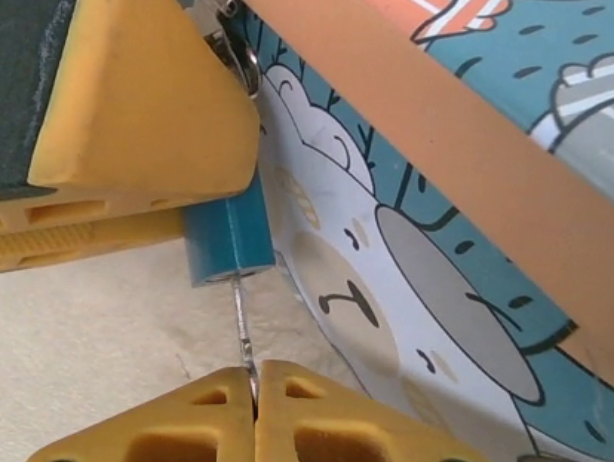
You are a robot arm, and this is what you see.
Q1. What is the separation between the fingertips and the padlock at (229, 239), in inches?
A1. 1.0

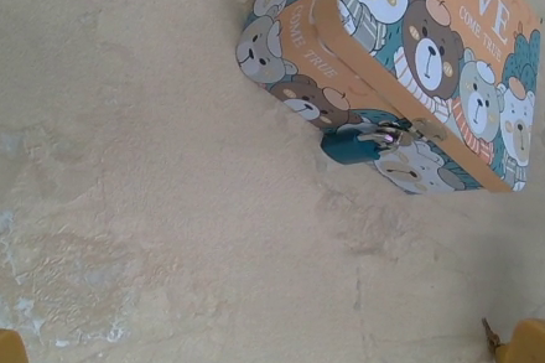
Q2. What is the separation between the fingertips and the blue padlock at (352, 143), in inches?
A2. 7.4

